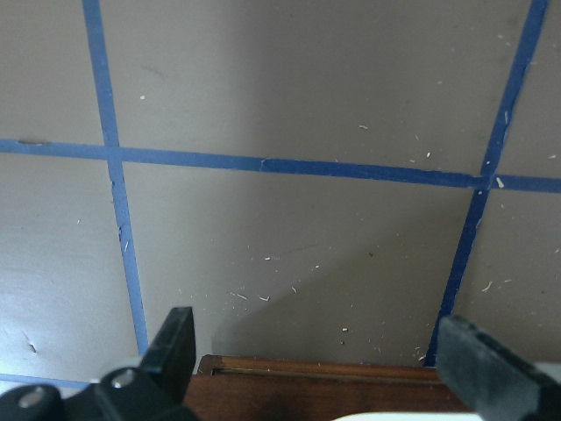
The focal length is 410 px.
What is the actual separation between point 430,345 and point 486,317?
4.9 cm

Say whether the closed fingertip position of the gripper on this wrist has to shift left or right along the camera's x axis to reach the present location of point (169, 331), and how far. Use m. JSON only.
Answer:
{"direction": "left", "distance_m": 0.047}

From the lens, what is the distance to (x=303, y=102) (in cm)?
24.4

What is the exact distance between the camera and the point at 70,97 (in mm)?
253

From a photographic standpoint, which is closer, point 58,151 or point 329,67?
point 329,67

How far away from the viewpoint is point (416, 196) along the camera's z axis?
268 millimetres

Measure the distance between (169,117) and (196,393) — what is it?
0.198 m

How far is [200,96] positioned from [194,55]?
0.077 ft

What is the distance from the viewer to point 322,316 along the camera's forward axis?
0.322 m

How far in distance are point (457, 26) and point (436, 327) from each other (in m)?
0.216

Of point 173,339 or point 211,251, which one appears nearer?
point 173,339

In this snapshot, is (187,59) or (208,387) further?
(208,387)

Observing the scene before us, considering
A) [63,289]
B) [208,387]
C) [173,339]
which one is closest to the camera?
[173,339]

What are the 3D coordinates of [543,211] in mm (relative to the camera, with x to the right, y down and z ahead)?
(167, 1, 267)

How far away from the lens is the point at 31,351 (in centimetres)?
36.7

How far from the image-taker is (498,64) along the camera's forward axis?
22.6cm

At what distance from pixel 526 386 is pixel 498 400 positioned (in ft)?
0.056

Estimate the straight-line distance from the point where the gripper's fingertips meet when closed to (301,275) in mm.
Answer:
146

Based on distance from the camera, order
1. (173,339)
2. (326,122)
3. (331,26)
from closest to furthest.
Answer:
(173,339) → (331,26) → (326,122)

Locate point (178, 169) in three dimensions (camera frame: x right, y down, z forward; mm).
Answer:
(-72, -26, 271)

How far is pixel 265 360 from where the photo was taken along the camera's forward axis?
330 millimetres

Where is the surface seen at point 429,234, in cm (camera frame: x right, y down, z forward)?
(9.8, 1.7, 28.1)

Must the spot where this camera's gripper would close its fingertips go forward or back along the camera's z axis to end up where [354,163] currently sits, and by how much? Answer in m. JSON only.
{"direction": "forward", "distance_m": 0.101}

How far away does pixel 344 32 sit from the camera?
22.5 centimetres

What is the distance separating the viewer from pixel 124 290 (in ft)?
1.063

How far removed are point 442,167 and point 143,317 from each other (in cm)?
25.6

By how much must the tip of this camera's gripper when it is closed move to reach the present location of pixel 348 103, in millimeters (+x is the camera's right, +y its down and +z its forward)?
(25, -102, 83)
